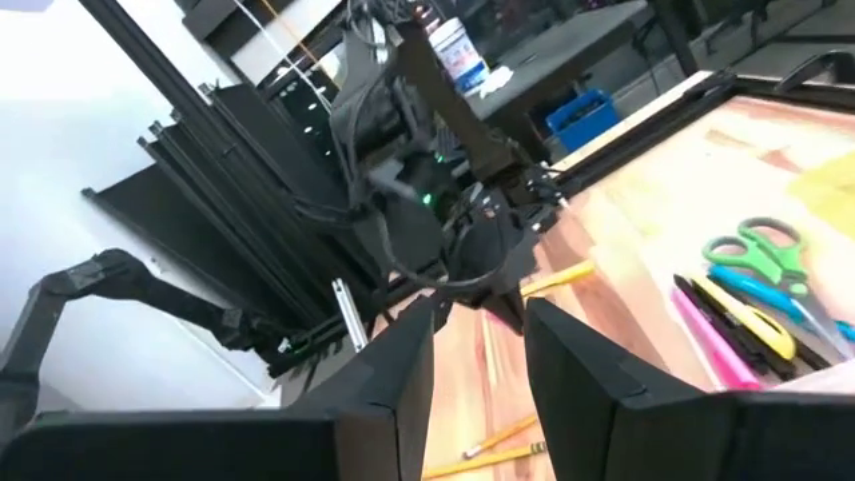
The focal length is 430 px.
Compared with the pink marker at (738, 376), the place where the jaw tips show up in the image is higher.
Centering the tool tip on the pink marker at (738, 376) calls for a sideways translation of 213 mm right.
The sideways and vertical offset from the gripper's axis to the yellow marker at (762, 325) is 240 mm right and 122 mm down.
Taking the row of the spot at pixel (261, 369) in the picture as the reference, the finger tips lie above it.
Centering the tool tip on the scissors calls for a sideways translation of 278 mm right.
